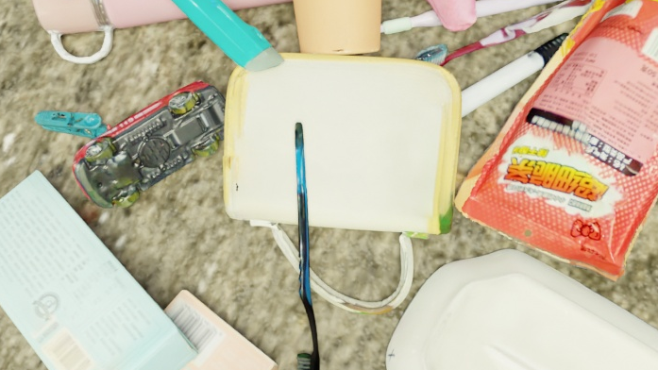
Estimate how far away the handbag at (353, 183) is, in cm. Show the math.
Edges: (345, 56), (345, 310)
Actual size ≈ 18.2 cm
Size in the image = 310 - 56 = 254 px
Focal length ≈ 870 px
Distance = focal length · actual size / size in the image = 870 · 18.2 / 254 = 62.3 cm
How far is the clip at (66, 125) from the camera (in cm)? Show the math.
Edges: (36, 122), (107, 127)
Actual size ≈ 5.4 cm
Size in the image = √((107 - 36)² + (127 - 122)²) = 71 px
Distance = focal length · actual size / size in the image = 870 · 5.4 / 71 = 66.2 cm
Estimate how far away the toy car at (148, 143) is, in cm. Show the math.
Edges: (82, 189), (224, 99)
Actual size ≈ 12.2 cm
Size in the image = √((224 - 82)² + (189 - 99)²) = 168 px
Distance = focal length · actual size / size in the image = 870 · 12.2 / 168 = 63.2 cm
